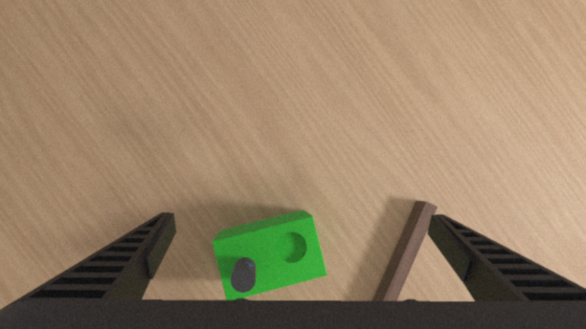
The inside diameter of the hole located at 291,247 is 1 inch.
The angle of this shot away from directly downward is 7°.
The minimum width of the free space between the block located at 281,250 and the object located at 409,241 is 3 inches.
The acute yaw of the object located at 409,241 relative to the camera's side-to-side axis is 66°.
